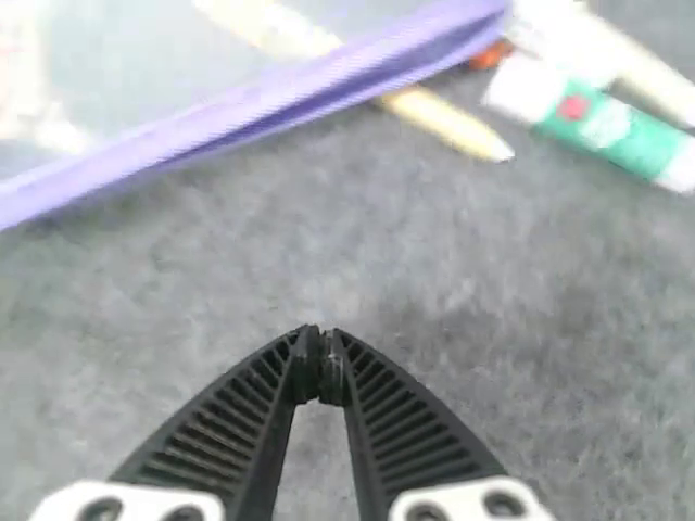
Operator: camera distance: the yellow pencil @ x=439, y=118 less than the point at x=253, y=466? Answer yes or no.
Robot: No.
Operator: what depth is the point at x=493, y=306 at
Measure in centimeters. Number only.
Robot: 17.5
Operator: What's the camera's distance to the point at x=206, y=127? Measure in centimeters. Number only.
Robot: 15.1
Operator: Camera distance of the point at x=51, y=469? Measure in centimeters. Number only.
Robot: 15.4
Operator: quick q: the point at x=337, y=93 under 30 centimetres from the cam? Answer yes or no.
Robot: Yes.
Operator: What's the range from the camera to the point at x=166, y=62? Measure in centimeters. Number only.
Robot: 18.2
Operator: depth of the point at x=270, y=228
Measure in centimeters. Number only.
Robot: 17.4
